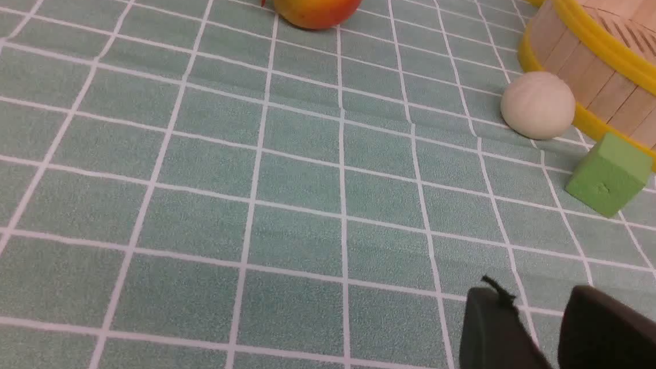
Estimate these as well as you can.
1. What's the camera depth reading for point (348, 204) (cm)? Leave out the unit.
27.3
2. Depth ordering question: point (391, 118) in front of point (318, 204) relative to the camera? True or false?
false
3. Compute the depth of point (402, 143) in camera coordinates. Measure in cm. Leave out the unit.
32.3
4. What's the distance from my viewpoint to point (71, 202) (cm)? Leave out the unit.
22.5
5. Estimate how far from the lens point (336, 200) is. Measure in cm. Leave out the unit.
27.2
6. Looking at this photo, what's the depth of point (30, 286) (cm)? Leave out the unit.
19.5
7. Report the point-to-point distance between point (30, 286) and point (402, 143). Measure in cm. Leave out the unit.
21.3
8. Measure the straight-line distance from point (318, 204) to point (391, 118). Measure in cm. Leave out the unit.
10.1
